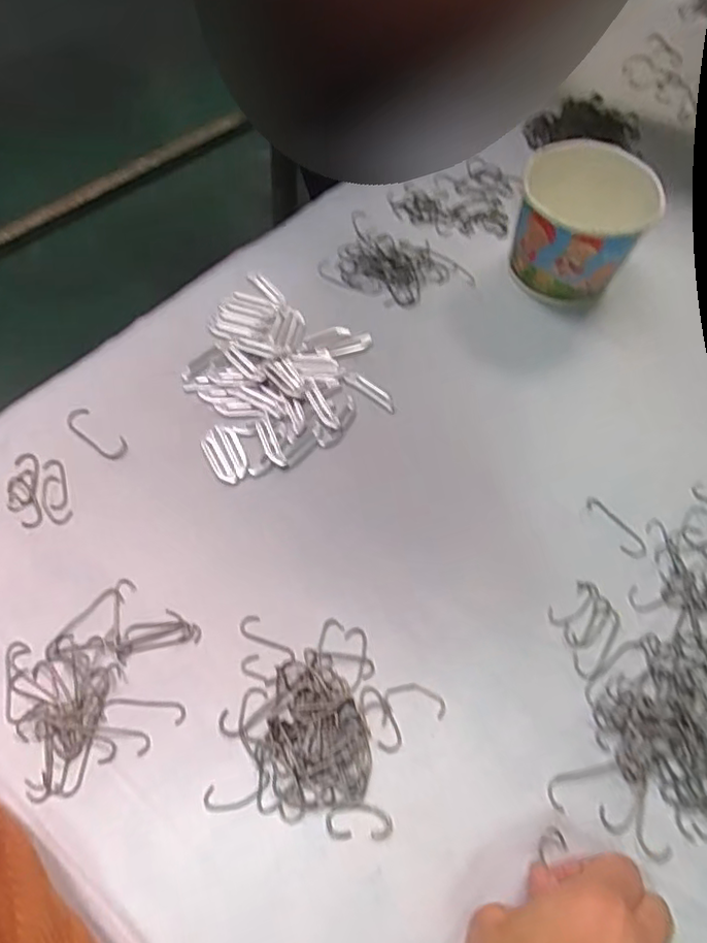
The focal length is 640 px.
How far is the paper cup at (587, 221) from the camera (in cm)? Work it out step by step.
Endpoints: (587, 139), (587, 304)
True size ≈ 11.9 cm
Size in the image = 304 − 139 = 165 px
Distance = focal length × true size / size in the image = 640 × 11.9 / 165 = 46.2 cm
